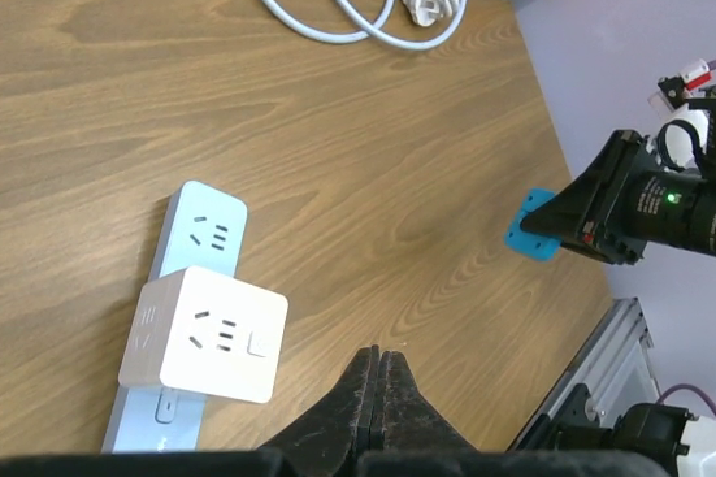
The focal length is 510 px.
Suppose you tipped the photo onto its side so its top edge faced right. Which of the white cube adapter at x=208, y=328 or the pale blue-grey power strip would sit nearer the right edge?
Answer: The pale blue-grey power strip.
Between the white cube adapter and the image centre, which has the larger pixel x-coordinate, the centre or the object?
Answer: The centre.
Would nudging the camera leftward bring the white cube adapter closer to the middle of the view?
Answer: Yes.
If a pan meant to centre the pale blue-grey power strip went the wrong way, which edge of the view would the pale blue-grey power strip drift toward, left or right?
Answer: Left.
Ranked by vertical place in the image, with rank 1 nearest the top edge, which of the pale blue-grey power strip or the white cube adapter has the lower-numbered rank?
Answer: The pale blue-grey power strip.
